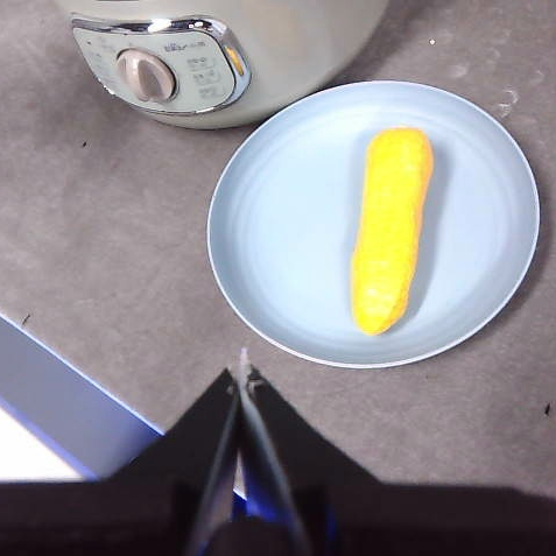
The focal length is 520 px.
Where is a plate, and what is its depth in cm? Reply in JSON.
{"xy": [267, 209], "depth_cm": 36.5}
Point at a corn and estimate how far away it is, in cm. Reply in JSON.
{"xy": [391, 229], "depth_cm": 30.3}
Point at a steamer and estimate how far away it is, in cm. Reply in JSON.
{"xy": [209, 58], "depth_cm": 31.5}
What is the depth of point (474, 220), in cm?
32.1
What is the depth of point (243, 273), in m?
0.347
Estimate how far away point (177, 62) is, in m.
0.319
